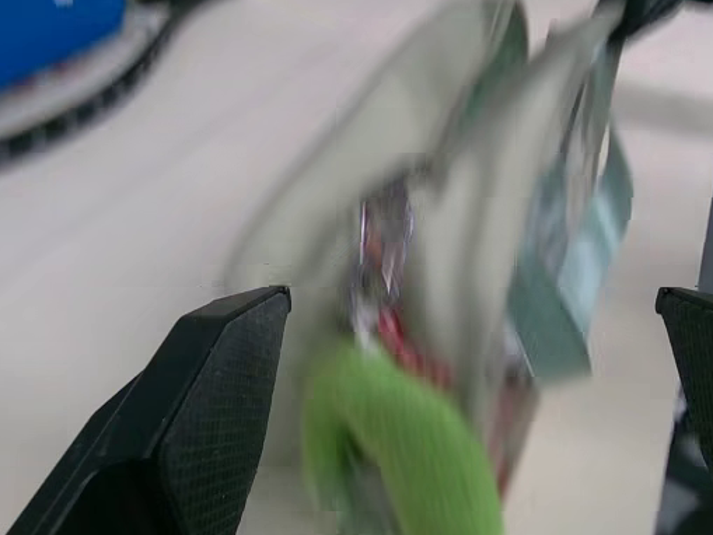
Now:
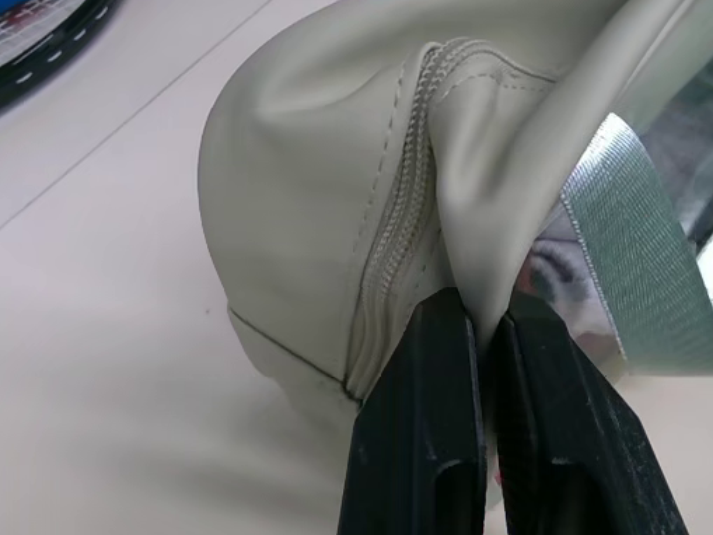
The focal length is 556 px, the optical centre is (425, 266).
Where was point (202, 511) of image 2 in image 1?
hidden
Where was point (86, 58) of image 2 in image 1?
[122, 111]
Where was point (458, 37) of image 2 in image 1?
[461, 137]
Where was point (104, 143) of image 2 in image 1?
[139, 184]
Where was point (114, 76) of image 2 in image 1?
[147, 129]
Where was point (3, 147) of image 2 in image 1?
[49, 180]
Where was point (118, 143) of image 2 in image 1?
[151, 185]
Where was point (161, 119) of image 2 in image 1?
[189, 168]
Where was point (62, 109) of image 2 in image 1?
[101, 153]
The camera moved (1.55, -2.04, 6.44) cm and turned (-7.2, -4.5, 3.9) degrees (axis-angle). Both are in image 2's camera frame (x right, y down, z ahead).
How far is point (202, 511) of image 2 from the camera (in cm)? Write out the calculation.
Match in image 1: hidden, so can't triangulate
Depth by eye ≈ 19.3 cm
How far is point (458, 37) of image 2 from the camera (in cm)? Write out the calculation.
Match in image 1: (461, 137)
Lens distortion: small
Without the rotation = (461, 137) rotated by (7.2, 4.5, -3.9) degrees = (496, 56)
Shift in x = 496 − 458 = 38 px
Pixels from centre = 496 − 425 = 71 px
Depth = (focal length × move right − pixels from centre × move ahead) ÷ shift = (556 × 1.55 − 71 × 6.44) ÷ 38 = (861.8 − 457.24) ÷ 38 = 404.56 ÷ 38 = 10.6 cm
